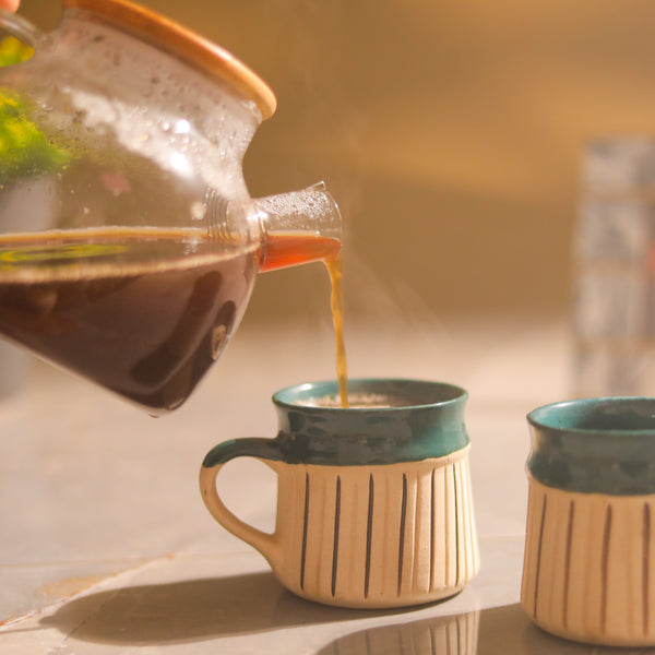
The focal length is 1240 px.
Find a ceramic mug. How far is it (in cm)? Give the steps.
Pixel: (364, 495)
Endpoints: (206, 457), (473, 519)
Size in pixels = sqrt((473 - 206)^2 + (519 - 457)^2) = 274 px
Real size: about 11.0 cm
Depth = focal length * real size / size in pixels = 1240 * 11.0 / 274 = 49.8 cm
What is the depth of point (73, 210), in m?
0.450
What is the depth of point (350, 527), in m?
0.496
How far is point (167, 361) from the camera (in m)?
0.470
